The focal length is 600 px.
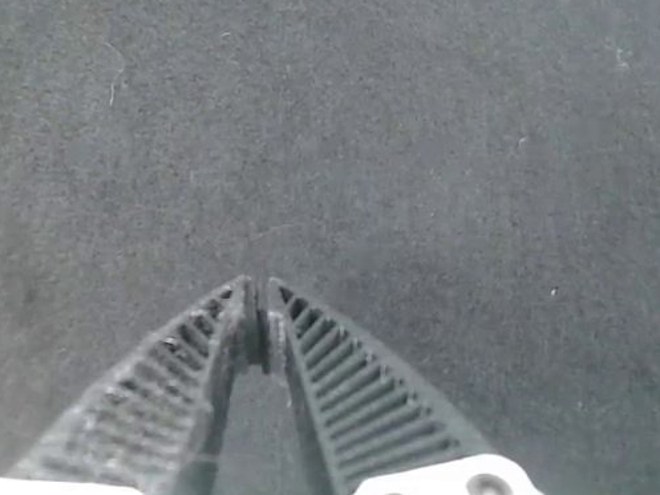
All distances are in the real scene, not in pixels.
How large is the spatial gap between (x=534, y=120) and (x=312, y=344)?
12.3 centimetres

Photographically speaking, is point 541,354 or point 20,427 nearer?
point 20,427

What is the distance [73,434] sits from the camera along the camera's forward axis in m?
0.086

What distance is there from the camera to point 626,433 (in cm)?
17.3

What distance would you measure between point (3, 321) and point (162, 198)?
0.174 ft

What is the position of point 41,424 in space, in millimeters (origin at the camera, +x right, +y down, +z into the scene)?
(-74, 45, 155)

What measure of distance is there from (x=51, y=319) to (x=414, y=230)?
0.345ft

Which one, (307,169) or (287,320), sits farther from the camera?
(307,169)

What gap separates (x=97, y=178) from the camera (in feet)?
0.564

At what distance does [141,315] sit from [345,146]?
7.8 cm

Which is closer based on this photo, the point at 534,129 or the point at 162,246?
the point at 162,246

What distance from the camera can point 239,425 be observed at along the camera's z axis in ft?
0.527

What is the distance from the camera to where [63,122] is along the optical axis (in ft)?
0.573

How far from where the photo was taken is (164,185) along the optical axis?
17.4 centimetres

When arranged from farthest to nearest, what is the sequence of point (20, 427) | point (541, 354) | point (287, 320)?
point (541, 354), point (20, 427), point (287, 320)

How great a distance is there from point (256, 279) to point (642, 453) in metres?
0.116

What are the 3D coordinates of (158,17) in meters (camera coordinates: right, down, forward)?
(-0.055, -0.073, 0.188)

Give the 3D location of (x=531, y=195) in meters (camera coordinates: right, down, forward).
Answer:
(0.062, -0.016, 0.189)

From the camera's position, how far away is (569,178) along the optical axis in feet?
0.629

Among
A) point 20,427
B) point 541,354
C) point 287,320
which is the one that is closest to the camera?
point 287,320

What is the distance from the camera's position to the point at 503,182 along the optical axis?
0.619 feet

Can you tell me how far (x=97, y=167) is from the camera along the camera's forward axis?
173mm

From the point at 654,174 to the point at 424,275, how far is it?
84mm
